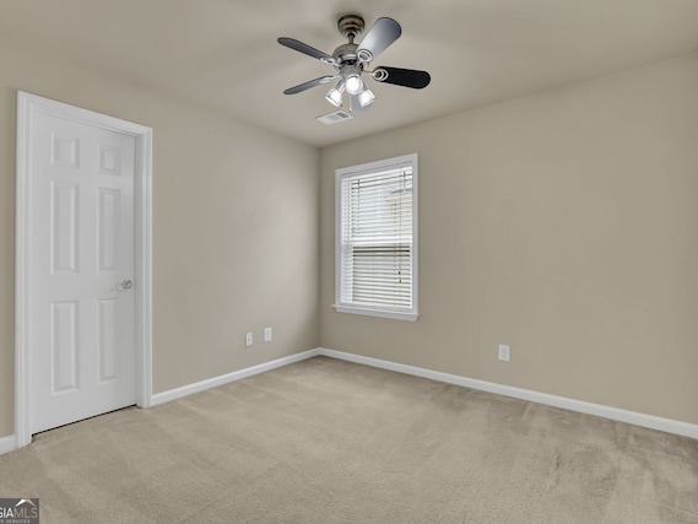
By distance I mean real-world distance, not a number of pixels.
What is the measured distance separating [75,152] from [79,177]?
17 cm

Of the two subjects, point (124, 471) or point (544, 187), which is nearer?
point (124, 471)

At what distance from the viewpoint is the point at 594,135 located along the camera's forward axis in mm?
2848

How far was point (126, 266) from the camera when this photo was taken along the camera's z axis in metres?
3.07

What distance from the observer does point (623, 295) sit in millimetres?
2748

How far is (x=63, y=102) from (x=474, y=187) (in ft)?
10.6

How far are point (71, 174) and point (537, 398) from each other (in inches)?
155

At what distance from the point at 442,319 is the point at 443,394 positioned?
0.70 metres

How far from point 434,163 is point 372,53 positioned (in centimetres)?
181

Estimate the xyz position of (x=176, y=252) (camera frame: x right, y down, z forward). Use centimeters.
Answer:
(-148, -8, 330)

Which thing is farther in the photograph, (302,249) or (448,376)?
(302,249)

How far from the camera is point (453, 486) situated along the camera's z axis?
2.02 meters

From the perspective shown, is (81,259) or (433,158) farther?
(433,158)

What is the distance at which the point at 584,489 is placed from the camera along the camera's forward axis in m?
1.98

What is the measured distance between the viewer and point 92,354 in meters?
2.88

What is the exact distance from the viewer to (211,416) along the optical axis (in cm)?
292

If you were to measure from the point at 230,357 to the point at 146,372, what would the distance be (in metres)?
0.78

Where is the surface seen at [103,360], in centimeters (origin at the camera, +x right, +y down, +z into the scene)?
(-186, 75, 295)

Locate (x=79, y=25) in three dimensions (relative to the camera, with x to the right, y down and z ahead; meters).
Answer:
(-1.58, -1.39, 2.27)

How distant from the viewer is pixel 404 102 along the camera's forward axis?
3317mm

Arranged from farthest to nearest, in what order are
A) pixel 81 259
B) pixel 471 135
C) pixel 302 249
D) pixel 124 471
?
pixel 302 249 > pixel 471 135 > pixel 81 259 > pixel 124 471

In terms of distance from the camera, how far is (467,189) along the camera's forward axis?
138 inches

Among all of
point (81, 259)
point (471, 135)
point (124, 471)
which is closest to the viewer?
point (124, 471)
